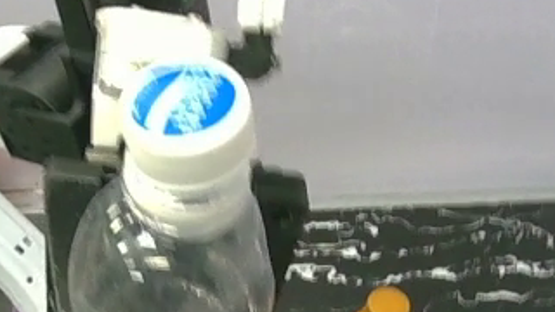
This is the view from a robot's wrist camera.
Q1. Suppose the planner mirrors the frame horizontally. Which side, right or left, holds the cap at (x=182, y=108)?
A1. right

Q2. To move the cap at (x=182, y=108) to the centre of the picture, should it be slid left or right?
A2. right

